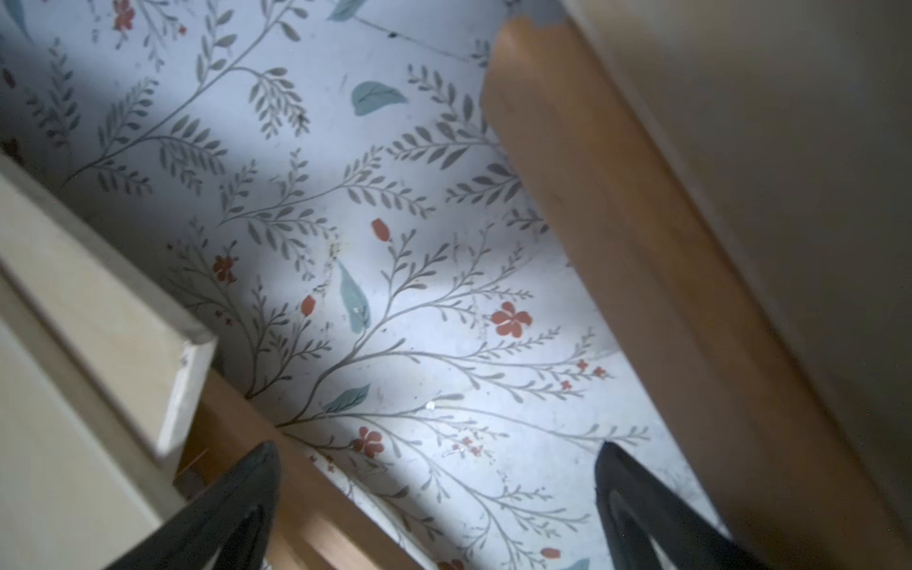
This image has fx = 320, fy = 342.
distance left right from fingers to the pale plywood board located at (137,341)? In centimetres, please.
About 9.7 centimetres left.
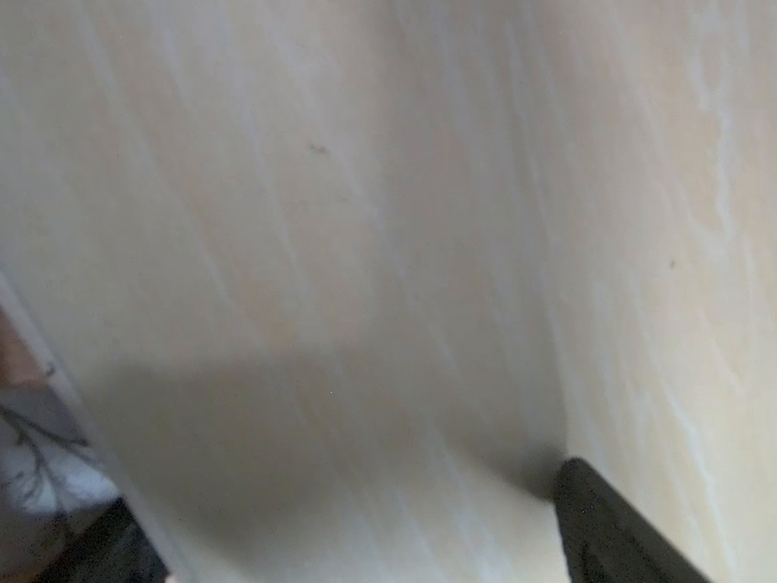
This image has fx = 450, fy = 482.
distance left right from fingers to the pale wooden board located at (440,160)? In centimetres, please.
About 1.4 centimetres right.
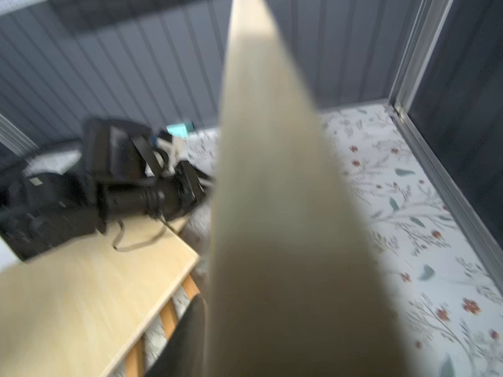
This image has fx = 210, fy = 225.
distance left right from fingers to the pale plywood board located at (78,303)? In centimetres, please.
About 24.9 centimetres left.
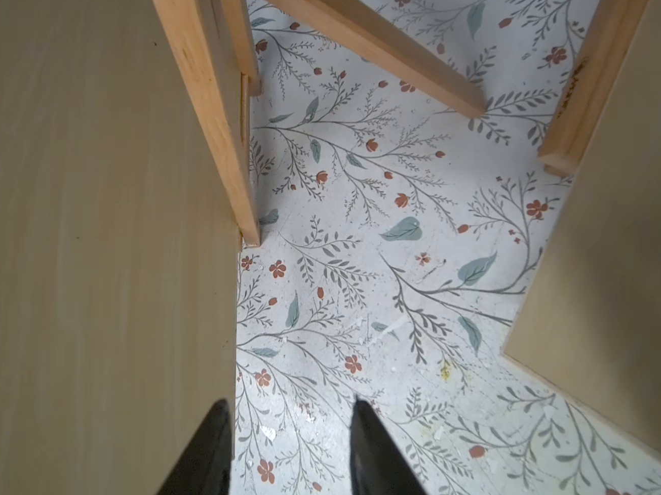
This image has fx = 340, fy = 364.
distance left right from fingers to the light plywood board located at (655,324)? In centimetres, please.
About 14.4 centimetres right.
